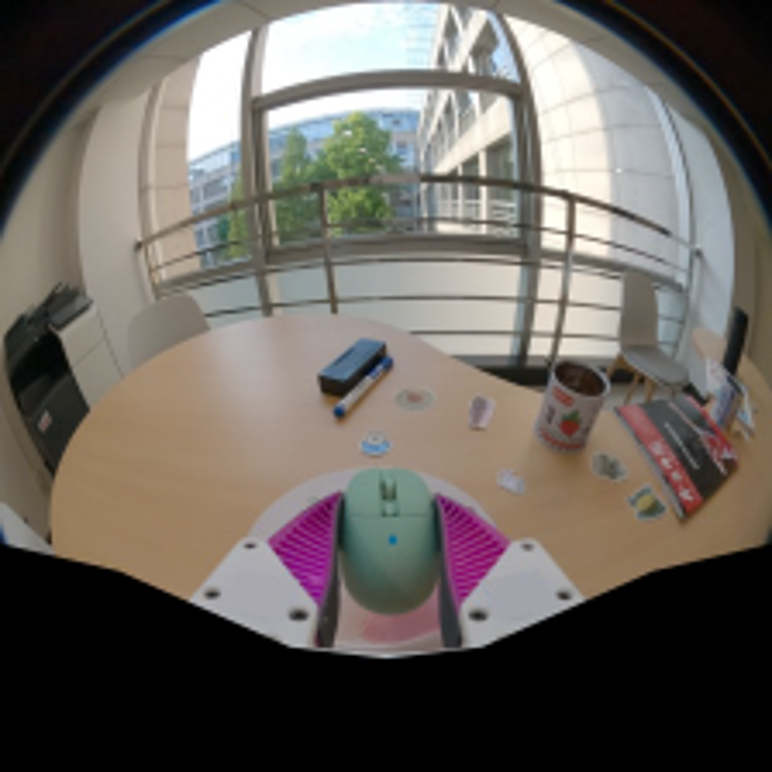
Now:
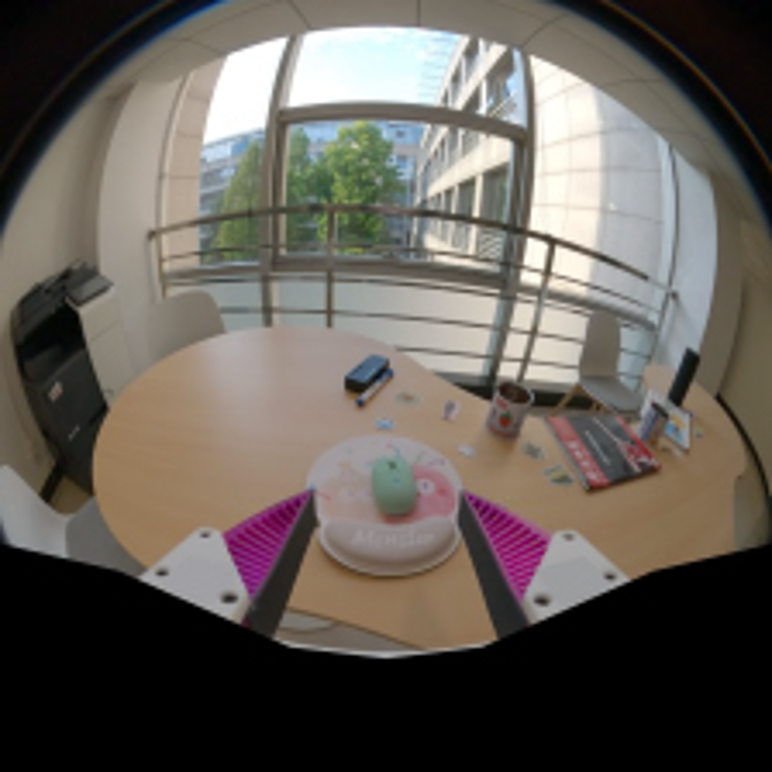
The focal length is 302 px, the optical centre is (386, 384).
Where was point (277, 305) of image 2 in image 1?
[276, 299]
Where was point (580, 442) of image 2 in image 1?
[664, 443]
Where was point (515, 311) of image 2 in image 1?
[540, 279]
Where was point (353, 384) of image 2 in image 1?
[330, 384]
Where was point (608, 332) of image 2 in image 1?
[643, 296]
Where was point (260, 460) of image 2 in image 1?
[190, 512]
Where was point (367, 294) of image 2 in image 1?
[372, 276]
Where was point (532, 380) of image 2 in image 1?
[568, 356]
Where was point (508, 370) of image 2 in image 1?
[540, 347]
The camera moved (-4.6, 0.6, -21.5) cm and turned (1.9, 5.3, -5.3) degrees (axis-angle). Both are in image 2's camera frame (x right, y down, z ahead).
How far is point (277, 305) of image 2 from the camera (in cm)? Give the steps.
Same point in image 1: (276, 299)
Lens distortion: too large to triangulate
Estimated depth: about 185.7 cm
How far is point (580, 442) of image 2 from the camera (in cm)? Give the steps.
Same point in image 1: (664, 443)
Lens distortion: too large to triangulate
Estimated depth: about 51.7 cm
